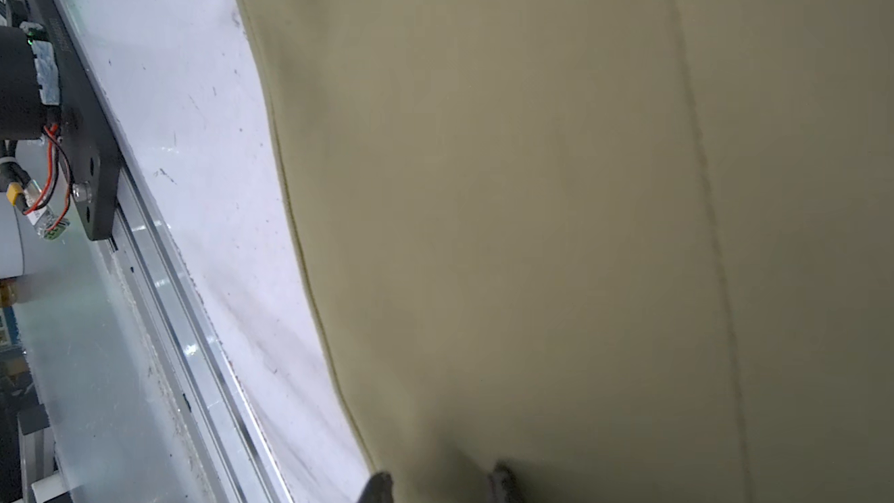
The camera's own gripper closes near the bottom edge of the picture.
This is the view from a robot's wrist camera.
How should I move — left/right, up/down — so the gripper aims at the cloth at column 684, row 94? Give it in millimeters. 32 to the right and 76 up
